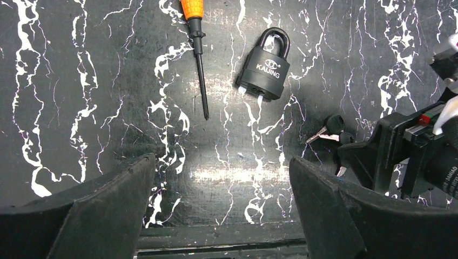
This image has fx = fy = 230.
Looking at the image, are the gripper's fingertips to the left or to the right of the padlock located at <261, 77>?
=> left
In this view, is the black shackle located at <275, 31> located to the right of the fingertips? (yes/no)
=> Yes.
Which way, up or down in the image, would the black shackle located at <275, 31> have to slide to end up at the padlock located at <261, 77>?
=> down
